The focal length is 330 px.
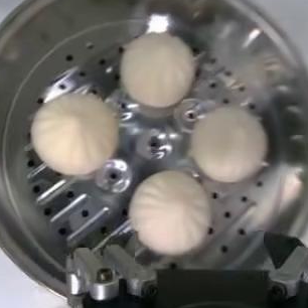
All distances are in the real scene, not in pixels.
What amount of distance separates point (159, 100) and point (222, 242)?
5.99 inches

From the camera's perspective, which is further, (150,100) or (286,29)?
(286,29)

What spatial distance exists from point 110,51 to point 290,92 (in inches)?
7.49

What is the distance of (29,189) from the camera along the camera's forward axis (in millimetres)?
311

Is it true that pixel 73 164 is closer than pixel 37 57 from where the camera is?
Yes

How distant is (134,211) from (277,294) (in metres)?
0.168

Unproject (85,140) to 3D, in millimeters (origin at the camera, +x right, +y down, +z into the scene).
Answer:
(-59, -12, 292)

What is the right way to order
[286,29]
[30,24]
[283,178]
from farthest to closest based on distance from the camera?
[286,29]
[283,178]
[30,24]

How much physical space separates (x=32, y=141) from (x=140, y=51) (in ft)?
0.422

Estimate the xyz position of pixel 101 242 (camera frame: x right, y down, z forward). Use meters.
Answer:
(-0.048, 0.081, 0.308)

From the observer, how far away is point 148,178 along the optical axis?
0.304 m

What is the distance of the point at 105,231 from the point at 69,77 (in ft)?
0.517

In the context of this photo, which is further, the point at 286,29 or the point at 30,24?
the point at 286,29

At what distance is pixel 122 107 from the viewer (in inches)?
13.42

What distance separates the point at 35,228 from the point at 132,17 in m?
0.232

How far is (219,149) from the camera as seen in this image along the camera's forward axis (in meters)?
0.305

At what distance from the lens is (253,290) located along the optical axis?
145 millimetres

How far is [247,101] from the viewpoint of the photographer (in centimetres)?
35.5

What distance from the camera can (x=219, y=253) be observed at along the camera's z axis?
0.314 m

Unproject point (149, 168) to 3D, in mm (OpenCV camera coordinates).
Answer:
(-4, 15, 329)

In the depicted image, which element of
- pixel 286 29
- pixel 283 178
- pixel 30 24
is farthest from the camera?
pixel 286 29

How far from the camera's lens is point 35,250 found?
281mm

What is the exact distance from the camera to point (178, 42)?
324mm
